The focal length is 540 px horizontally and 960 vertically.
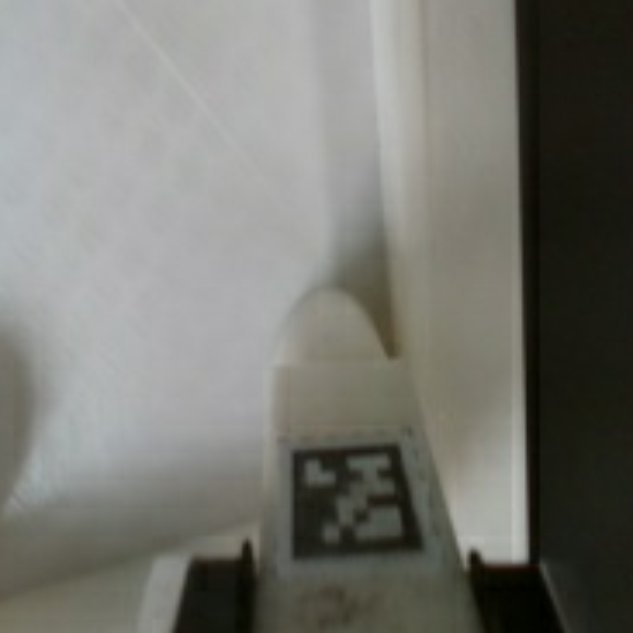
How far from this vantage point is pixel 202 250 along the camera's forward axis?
14.5 cm

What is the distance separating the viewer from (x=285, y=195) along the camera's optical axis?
0.145 meters

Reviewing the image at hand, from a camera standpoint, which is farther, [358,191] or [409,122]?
[358,191]

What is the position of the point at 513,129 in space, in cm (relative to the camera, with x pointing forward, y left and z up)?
(12.0, -4.3, 2.3)

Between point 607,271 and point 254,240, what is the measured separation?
0.101 metres

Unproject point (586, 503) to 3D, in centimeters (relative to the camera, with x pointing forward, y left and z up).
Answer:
(16.9, -8.3, -3.3)

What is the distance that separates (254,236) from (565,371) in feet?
0.308

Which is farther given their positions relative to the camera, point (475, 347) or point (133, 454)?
point (133, 454)

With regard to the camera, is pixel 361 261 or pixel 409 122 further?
pixel 361 261

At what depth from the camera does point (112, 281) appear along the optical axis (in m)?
0.145

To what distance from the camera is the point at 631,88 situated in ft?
0.487

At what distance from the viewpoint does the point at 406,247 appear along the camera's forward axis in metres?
0.123

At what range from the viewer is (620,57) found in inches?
5.77

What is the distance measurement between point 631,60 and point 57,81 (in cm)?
14.9

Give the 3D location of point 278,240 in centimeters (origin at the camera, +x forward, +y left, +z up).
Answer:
(14.6, 1.0, 1.2)

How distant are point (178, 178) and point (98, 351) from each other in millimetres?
35

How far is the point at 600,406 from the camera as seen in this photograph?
6.46 inches

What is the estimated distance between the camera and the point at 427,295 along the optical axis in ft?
0.411

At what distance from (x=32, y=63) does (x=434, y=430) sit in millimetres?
109

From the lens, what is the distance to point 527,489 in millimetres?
136

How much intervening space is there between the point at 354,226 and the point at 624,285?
0.080 meters
